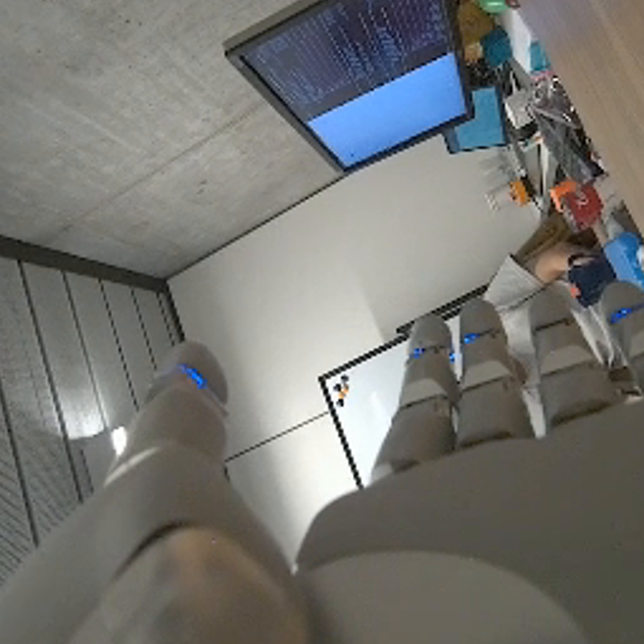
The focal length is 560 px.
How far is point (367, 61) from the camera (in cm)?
105.3
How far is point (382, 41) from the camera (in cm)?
101.4
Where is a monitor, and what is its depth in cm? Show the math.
Position in the image: (352, 61)
Edge pixels: (278, 111), (452, 24)
Apparent size = sqrt((452 - 278)^2 + (111 - 24)^2) = 195 px
Real size: about 36.0 cm
Depth = focal length * real size / apparent size = 560 * 36.0 / 195 = 103.4 cm
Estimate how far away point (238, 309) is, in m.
2.669
